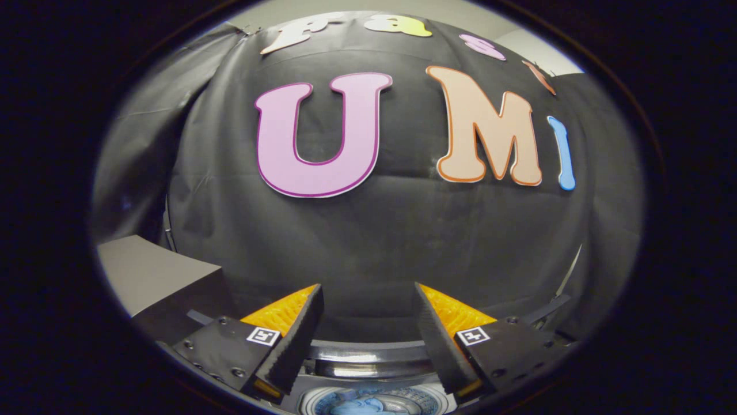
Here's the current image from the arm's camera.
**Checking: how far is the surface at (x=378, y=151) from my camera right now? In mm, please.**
324 mm

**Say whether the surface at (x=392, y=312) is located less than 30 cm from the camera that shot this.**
No

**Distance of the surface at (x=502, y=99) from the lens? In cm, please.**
28.2 cm

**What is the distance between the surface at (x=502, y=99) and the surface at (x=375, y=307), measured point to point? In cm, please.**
64.8 cm

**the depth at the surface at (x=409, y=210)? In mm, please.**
347 mm

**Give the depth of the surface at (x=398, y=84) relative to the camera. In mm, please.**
298 mm

